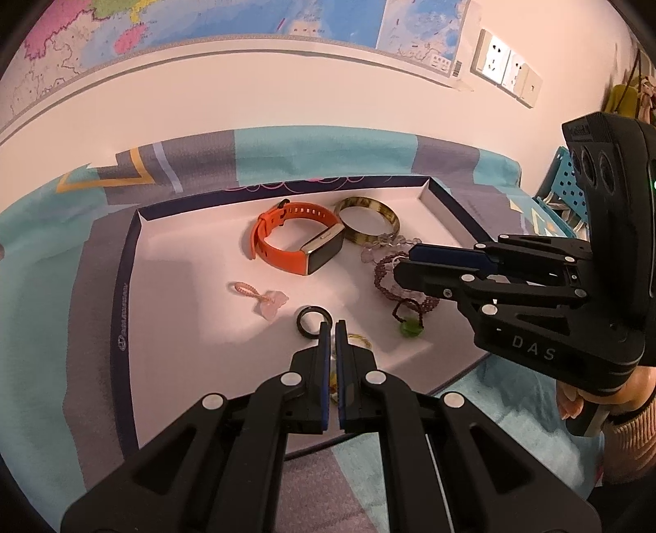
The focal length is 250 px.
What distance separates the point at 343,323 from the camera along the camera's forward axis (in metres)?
0.118

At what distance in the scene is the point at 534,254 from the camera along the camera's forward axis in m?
0.116

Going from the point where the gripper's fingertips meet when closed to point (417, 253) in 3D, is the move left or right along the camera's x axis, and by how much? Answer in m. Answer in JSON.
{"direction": "right", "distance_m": 0.058}

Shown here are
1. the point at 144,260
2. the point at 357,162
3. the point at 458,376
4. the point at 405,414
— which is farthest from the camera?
the point at 357,162

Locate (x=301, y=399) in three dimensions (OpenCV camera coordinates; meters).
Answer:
(-0.009, 0.043, 0.072)

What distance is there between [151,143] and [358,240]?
0.823ft

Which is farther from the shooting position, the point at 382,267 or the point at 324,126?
the point at 324,126

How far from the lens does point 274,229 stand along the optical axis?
205 mm

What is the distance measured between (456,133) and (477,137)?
2.59 inches

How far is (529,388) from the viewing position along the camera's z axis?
13.9cm

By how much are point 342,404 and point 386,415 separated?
15mm

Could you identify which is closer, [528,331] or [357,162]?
[528,331]

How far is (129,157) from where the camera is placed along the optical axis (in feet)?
0.623

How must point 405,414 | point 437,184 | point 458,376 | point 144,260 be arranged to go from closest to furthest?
1. point 405,414
2. point 458,376
3. point 144,260
4. point 437,184

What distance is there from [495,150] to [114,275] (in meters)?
0.630

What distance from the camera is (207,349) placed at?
0.425 ft

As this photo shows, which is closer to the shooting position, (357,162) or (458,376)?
(458,376)

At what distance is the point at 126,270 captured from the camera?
128mm

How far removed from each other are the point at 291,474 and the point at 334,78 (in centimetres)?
35.5

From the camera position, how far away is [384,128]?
31.1 cm

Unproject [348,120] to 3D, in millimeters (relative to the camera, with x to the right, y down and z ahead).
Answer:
(23, -186, 286)

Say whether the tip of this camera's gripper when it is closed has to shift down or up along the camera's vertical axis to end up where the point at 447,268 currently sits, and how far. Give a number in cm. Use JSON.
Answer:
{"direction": "up", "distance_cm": 3.3}

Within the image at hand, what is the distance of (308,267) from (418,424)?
0.422ft

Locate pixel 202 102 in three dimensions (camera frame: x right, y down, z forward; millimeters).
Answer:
(-136, -173, 202)

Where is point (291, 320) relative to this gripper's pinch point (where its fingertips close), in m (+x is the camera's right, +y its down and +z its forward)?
(-0.024, 0.000, 0.023)

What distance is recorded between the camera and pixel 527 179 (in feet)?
1.806

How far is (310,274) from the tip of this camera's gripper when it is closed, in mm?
58
